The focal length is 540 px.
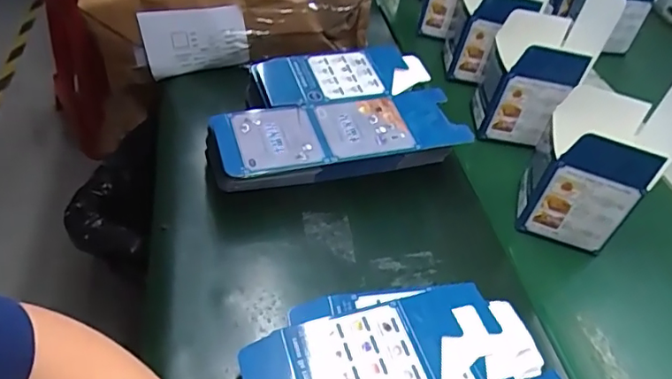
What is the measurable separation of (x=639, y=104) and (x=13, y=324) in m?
0.509

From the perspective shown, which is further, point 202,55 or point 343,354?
point 202,55

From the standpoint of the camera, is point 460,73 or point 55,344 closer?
point 55,344

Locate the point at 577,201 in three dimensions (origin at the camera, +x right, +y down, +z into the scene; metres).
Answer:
(0.216, 0.011, 0.483)

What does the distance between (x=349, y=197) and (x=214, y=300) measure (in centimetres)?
16.6

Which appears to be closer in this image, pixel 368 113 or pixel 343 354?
pixel 343 354

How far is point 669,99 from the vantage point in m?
0.465

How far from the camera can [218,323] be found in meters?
0.415

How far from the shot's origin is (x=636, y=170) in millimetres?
448

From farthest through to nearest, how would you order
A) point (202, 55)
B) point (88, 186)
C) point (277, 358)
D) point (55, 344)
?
point (88, 186) > point (202, 55) > point (277, 358) > point (55, 344)

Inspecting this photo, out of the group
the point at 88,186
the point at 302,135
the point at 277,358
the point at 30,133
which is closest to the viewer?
the point at 277,358

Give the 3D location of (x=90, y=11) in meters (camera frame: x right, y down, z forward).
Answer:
(-0.261, -0.189, 0.575)

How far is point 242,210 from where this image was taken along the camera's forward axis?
0.505 m

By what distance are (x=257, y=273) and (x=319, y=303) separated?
0.206ft

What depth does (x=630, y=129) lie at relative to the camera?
0.503 metres

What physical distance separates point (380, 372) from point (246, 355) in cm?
9.5

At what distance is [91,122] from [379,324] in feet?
5.322

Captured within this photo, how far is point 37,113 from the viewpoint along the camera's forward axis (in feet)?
5.285

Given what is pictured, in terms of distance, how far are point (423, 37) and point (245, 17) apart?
0.940 ft

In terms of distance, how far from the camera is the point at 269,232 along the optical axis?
488mm

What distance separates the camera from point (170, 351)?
0.399 metres

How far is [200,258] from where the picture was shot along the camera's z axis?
0.461 m

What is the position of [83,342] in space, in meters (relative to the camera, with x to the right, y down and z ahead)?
(-0.129, 0.078, 0.276)
